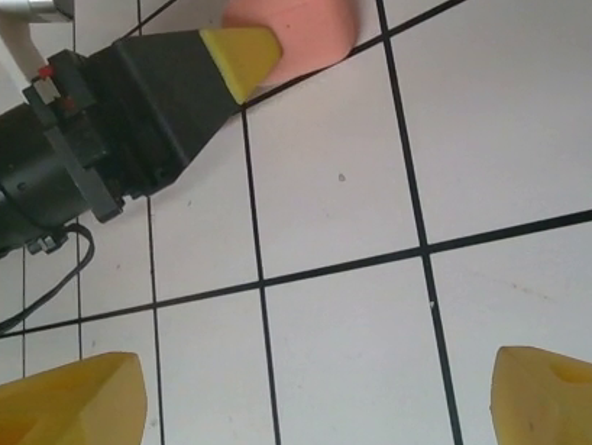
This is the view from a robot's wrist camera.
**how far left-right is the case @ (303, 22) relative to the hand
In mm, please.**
4 mm to the left

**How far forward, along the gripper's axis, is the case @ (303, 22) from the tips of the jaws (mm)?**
Roughly 210 mm

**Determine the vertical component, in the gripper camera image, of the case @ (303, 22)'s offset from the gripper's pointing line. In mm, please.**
12 mm up

